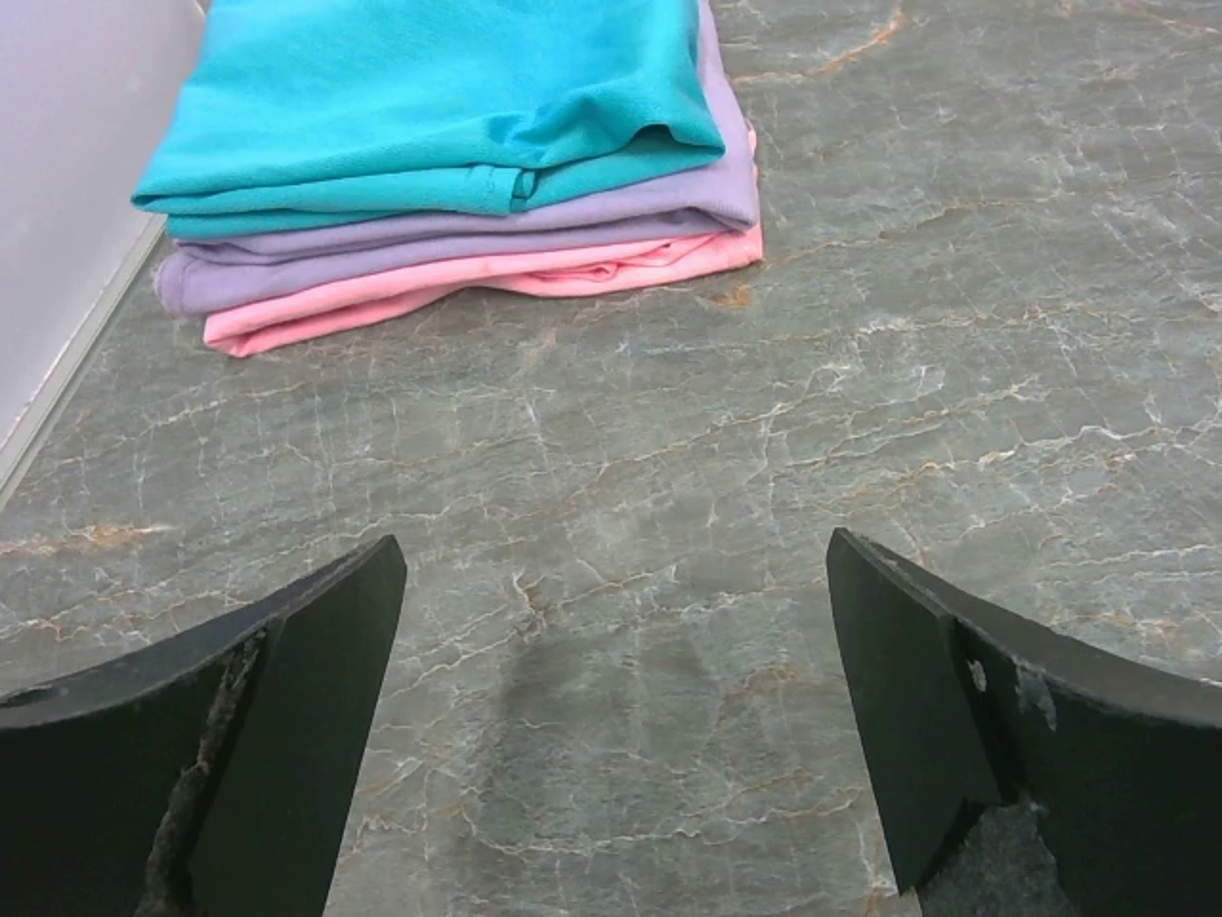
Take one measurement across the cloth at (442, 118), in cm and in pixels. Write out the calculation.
Actual size ≈ 20.2 cm
Edge pixels: (174, 118), (711, 118)
Apparent size = 711 − 174 = 537 px
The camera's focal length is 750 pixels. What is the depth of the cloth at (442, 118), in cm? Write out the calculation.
Distance = focal length × actual size / apparent size = 750 × 20.2 / 537 = 28.2 cm
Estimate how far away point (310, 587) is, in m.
0.112
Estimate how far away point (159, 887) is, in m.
0.073
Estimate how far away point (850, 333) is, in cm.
27.4
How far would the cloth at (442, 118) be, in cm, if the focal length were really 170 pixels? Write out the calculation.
Distance = focal length × actual size / apparent size = 170 × 20.2 / 537 = 6.4 cm
